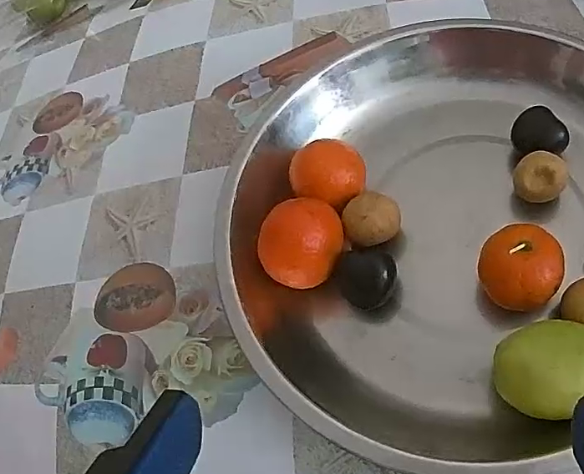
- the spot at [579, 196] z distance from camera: 22.4 centimetres.
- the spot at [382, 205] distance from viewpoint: 22.8 centimetres.
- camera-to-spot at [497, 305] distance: 21.2 centimetres.
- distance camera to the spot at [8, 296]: 30.3 centimetres.
